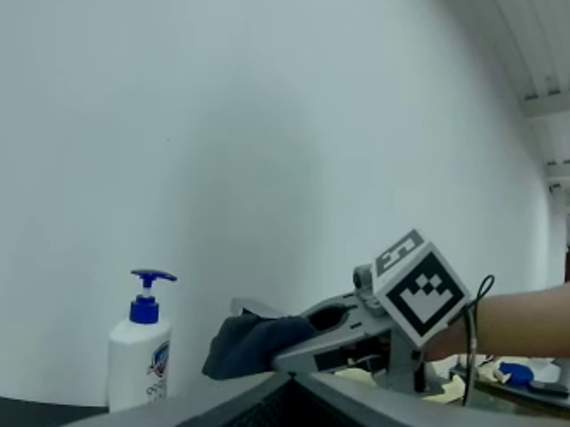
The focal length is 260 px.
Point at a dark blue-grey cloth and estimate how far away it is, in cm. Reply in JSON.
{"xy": [247, 343], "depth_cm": 23.1}
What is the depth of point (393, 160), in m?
0.596
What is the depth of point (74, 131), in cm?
26.9
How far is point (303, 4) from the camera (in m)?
0.454
